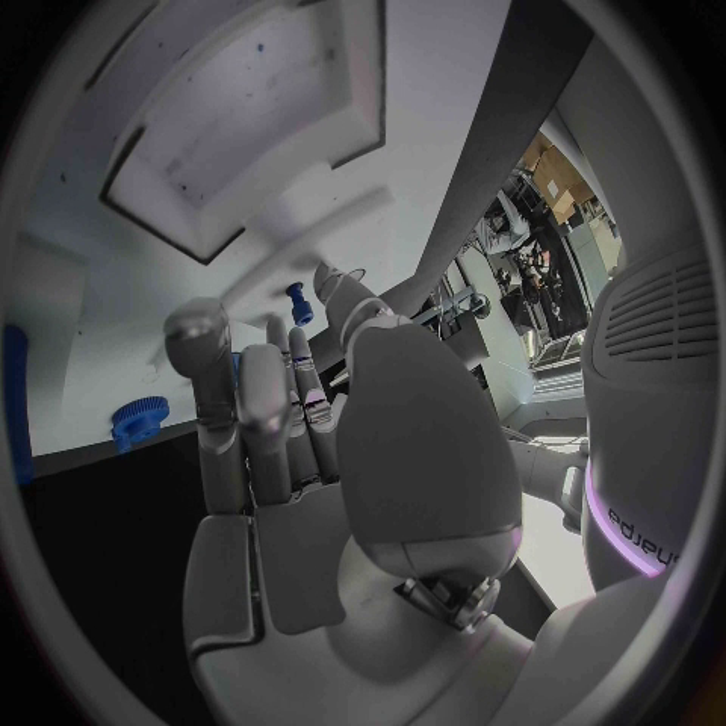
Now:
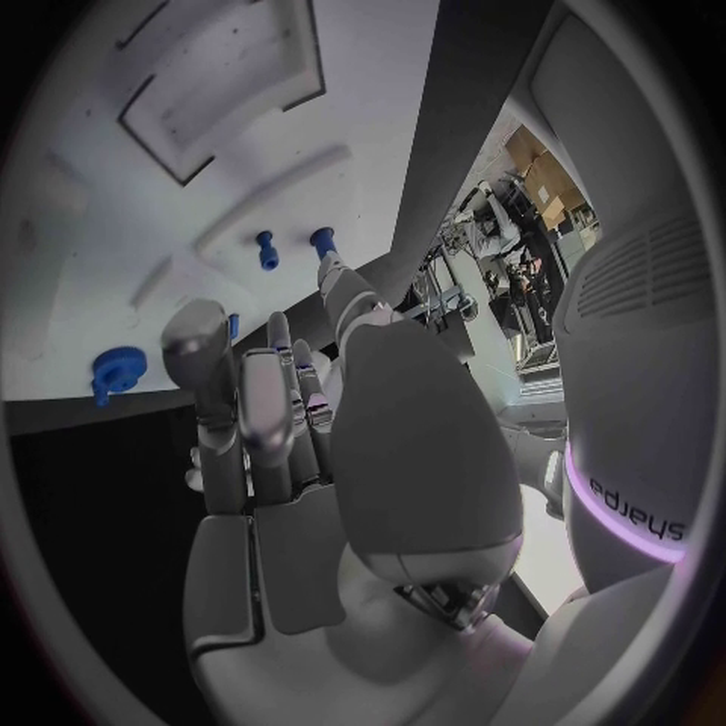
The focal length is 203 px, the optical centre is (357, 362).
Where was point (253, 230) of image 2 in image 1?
[282, 284]
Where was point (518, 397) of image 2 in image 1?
[531, 394]
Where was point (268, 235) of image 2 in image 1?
[299, 286]
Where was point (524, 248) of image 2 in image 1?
[534, 243]
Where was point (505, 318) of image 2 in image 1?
[518, 315]
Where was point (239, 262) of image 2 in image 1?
[267, 314]
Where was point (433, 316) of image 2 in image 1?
[445, 318]
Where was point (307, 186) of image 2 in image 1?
[343, 234]
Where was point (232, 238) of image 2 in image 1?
[259, 293]
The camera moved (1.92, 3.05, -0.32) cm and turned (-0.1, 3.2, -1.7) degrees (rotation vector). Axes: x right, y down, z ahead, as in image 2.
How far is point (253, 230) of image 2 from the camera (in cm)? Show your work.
Same point in image 1: (282, 284)
Lens distortion: too large to triangulate
Estimated depth ≈ 11.3 cm
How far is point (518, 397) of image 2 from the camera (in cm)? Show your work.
Same point in image 1: (531, 394)
Lens distortion: too large to triangulate
Estimated depth ≈ 293.4 cm
